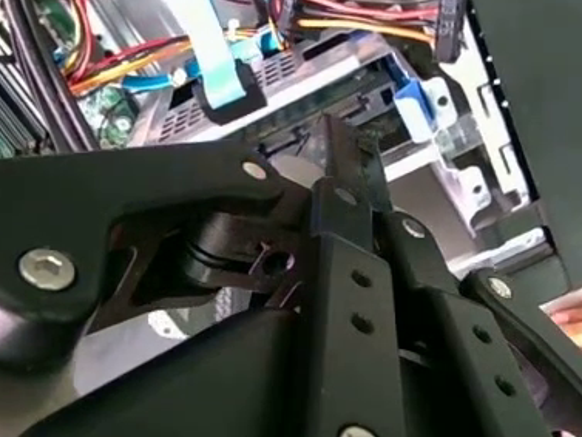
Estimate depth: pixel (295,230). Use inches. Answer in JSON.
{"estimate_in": 5}
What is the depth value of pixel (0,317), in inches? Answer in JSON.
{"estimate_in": 3}
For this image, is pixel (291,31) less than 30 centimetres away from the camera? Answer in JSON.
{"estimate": true}
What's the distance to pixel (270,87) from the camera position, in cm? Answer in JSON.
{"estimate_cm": 21}
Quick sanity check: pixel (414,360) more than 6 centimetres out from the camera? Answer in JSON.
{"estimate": true}
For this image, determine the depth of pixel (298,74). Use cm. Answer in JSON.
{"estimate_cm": 21}
